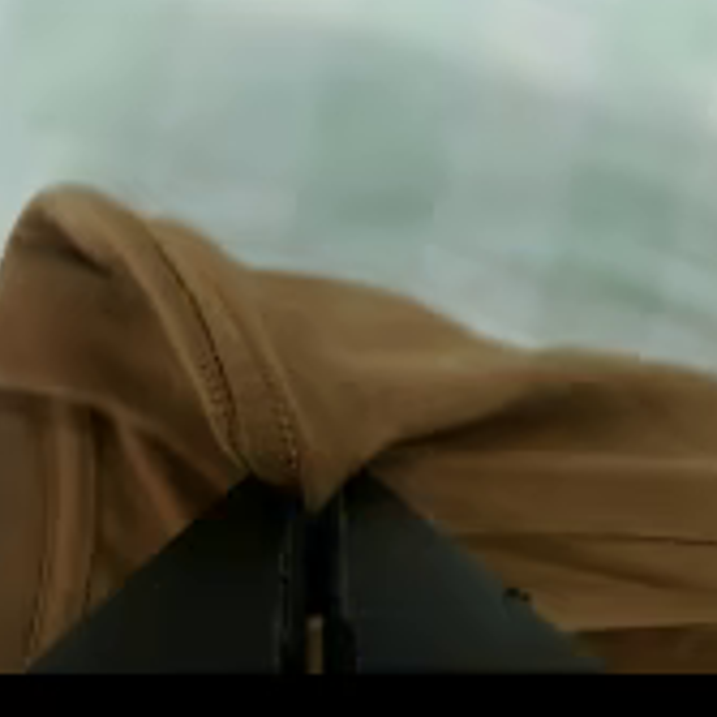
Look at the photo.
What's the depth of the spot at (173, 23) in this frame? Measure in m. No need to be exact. 0.24 m.
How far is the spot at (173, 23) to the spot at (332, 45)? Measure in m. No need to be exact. 0.04 m.
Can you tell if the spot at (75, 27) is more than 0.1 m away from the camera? Yes.
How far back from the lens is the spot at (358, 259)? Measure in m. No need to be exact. 0.27 m.
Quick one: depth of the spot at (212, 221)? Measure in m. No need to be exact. 0.25 m.
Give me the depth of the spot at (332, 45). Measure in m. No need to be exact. 0.26 m.
